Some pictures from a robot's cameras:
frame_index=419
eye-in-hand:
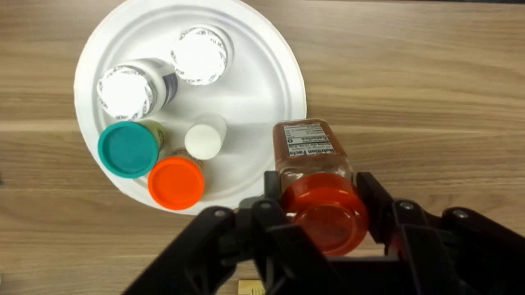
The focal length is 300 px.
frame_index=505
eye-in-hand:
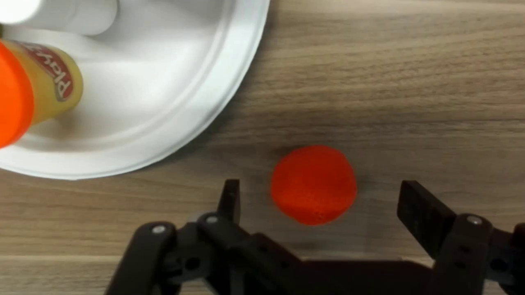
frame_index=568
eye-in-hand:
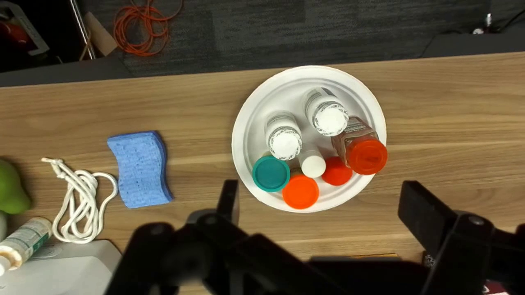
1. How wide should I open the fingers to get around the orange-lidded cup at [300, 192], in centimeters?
4.8
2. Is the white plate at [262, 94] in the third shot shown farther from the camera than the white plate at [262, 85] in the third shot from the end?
Yep
